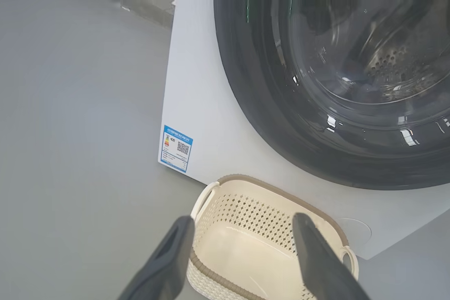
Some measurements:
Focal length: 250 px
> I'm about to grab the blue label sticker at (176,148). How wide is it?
65 mm
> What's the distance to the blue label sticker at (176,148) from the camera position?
520 mm
